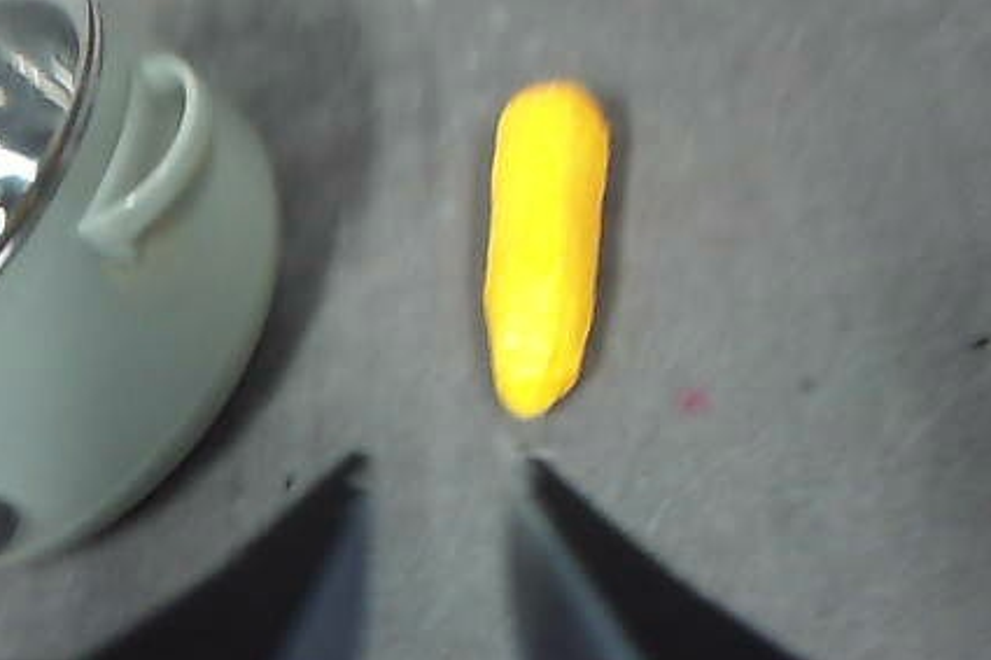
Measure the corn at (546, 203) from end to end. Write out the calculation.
Real span ≈ 12.9 cm
Endpoints: (533, 416), (555, 81)
Span in the image = √((555 − 533)² + (416 − 81)²) = 336 px
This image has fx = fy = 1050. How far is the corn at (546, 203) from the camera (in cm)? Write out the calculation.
Distance from the camera = focal length × real span / span in the image = 1050 × 12.9 / 336 = 40.3 cm
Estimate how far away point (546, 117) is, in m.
0.393
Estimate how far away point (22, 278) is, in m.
0.335
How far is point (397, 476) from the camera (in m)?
0.391
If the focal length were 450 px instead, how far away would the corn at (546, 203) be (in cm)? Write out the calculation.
Distance from the camera = focal length × real span / span in the image = 450 × 12.9 / 336 = 17.3 cm
